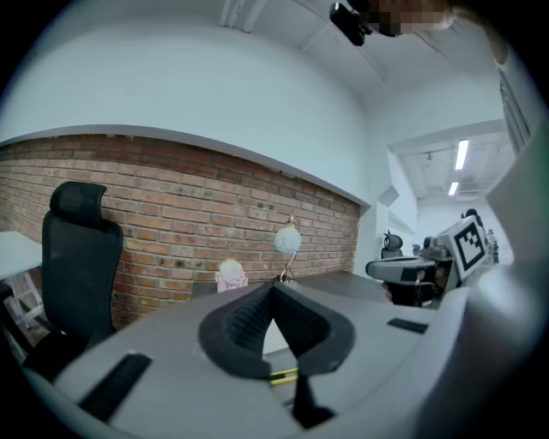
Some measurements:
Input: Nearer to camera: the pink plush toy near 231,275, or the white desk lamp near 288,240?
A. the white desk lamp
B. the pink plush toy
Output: B
